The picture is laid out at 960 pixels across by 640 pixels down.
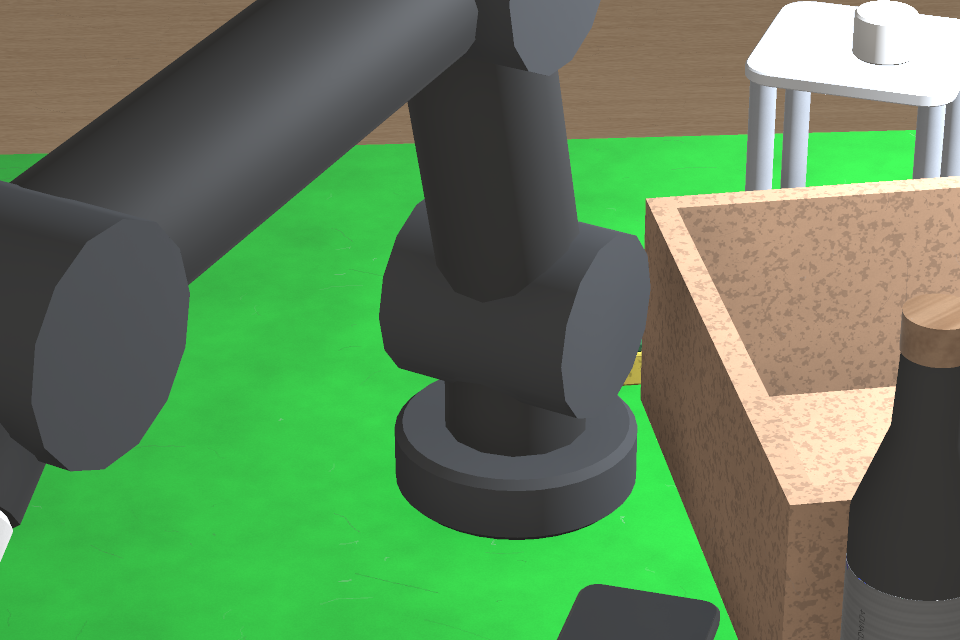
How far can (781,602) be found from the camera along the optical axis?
1.178 m

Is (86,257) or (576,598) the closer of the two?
(86,257)

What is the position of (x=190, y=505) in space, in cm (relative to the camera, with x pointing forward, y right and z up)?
(137.5, -14.6, -9.4)

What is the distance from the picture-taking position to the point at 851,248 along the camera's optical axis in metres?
1.427

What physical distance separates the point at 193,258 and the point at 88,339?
0.084m

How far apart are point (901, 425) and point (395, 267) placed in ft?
1.079

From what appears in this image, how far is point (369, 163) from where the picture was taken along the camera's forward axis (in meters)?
1.731

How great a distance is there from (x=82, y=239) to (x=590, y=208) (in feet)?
2.485

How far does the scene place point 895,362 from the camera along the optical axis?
1.464 metres

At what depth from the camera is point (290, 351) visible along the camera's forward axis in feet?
4.971

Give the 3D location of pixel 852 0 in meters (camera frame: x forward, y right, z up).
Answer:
(3.868, 0.529, 0.454)

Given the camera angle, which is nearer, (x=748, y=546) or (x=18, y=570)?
(x=748, y=546)

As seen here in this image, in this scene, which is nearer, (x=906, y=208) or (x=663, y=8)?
(x=906, y=208)

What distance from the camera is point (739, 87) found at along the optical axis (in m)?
3.599

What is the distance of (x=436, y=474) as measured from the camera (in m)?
1.340

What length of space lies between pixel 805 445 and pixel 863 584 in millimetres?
314

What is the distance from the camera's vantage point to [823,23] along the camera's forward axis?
5.254ft

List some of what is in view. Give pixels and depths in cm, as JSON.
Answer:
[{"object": "cylinder", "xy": [885, 33], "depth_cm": 153.5}]
